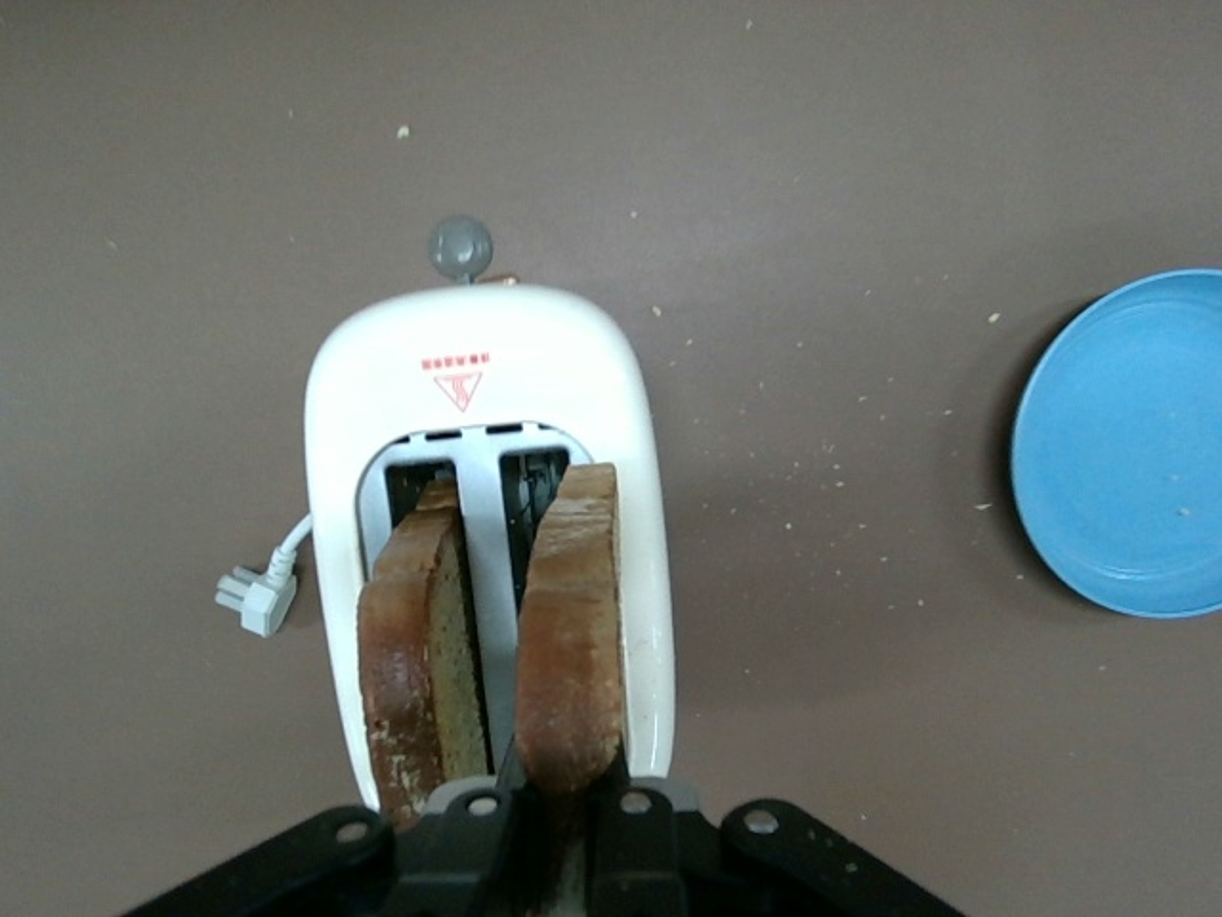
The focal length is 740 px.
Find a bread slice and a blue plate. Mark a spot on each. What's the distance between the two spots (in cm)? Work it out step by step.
Bread slice: pixel (569, 673), depth ≈ 12.6 cm
Blue plate: pixel (1117, 428), depth ≈ 43.0 cm
Gap across the image ≈ 30.7 cm
Depth gap = 43.0 - 12.6 = 30.4 cm
Distance = √(gap across the image² + depth gap²) = √(30.7² + 30.4²) = 43.2 cm
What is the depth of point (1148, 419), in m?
0.430
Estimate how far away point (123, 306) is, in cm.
40.7
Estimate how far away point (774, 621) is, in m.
0.442
